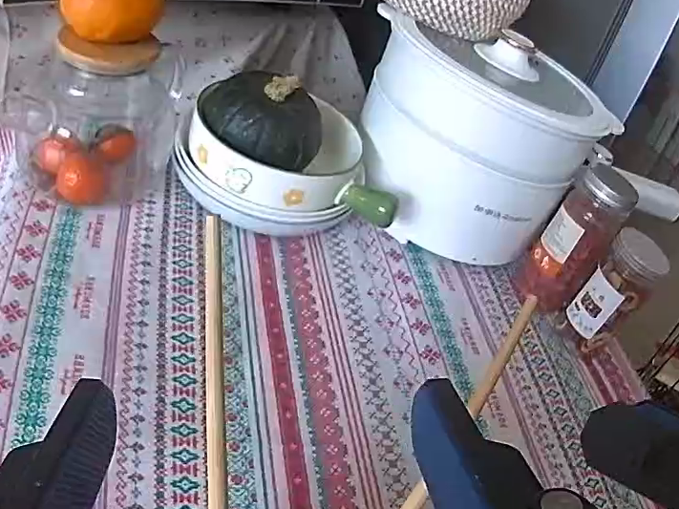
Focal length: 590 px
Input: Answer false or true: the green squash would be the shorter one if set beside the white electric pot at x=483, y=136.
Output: true
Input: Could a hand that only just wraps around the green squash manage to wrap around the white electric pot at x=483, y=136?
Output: no
